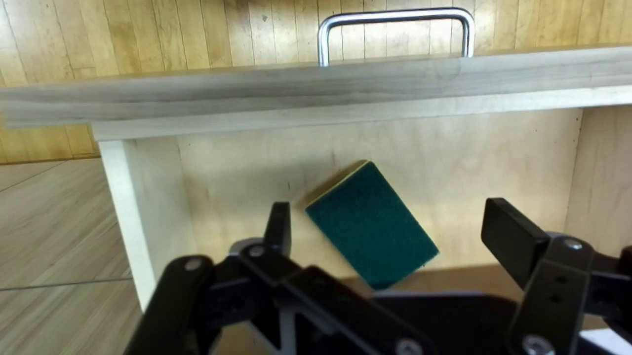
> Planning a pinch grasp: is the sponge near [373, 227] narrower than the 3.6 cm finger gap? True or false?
false
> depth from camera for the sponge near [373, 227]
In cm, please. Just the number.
30.3
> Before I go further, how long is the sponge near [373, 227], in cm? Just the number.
11.1
